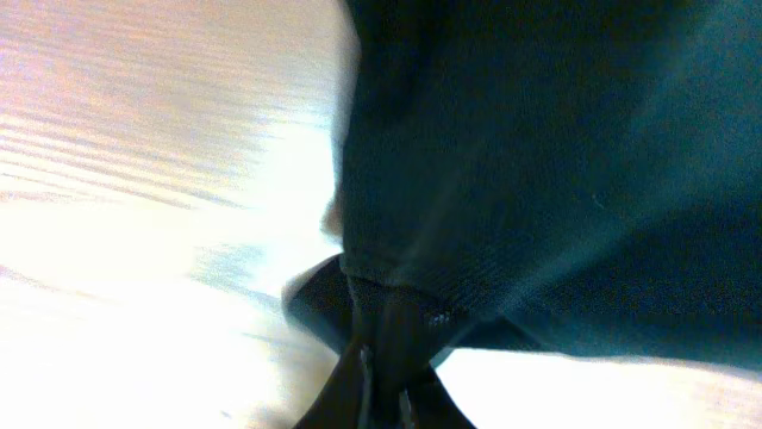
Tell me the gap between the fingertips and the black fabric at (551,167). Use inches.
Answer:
Approximately 4.8 in.
